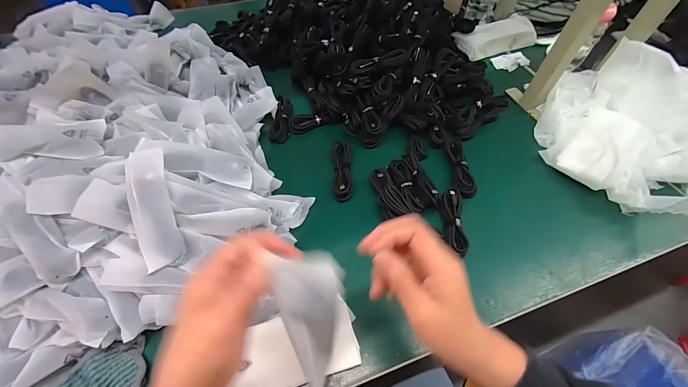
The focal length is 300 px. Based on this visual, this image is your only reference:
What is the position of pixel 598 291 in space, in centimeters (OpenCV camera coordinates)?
(97.5, 37.3, 115.4)

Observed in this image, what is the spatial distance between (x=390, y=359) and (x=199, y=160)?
0.38 metres

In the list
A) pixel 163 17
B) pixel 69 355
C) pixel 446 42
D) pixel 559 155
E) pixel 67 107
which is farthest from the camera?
pixel 163 17

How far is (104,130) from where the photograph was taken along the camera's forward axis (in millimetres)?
426

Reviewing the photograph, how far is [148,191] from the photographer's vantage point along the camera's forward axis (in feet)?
1.20

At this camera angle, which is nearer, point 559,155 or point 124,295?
point 124,295

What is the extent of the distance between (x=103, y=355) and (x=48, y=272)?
0.11 m

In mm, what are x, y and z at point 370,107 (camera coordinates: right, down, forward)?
(48, -159, 555)

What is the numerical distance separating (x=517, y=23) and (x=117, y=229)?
898 millimetres

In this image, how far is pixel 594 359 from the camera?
2.643 ft

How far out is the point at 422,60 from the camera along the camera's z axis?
0.58 m

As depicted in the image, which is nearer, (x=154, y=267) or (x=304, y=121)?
(x=154, y=267)

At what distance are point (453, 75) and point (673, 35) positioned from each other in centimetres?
62.8

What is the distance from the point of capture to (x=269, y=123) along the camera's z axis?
1.892 feet

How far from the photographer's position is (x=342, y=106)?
1.853 feet

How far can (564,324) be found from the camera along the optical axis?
3.808ft

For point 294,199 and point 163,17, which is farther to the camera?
point 163,17

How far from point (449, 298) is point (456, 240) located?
212 millimetres

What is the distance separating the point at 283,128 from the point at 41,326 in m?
0.42

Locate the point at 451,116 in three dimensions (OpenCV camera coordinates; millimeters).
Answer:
(200, -142, 559)

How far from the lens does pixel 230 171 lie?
0.43 m

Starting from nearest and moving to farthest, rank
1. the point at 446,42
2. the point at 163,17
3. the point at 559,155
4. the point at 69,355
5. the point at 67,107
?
the point at 69,355 → the point at 67,107 → the point at 559,155 → the point at 446,42 → the point at 163,17

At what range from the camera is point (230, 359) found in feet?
0.71
